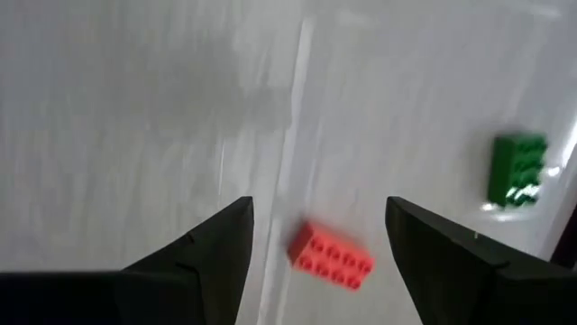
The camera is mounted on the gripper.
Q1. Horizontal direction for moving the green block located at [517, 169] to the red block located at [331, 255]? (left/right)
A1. left

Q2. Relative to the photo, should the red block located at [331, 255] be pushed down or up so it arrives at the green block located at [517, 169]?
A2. up

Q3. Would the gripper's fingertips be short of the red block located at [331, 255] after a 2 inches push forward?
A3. yes

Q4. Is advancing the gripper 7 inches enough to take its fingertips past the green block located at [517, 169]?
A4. yes

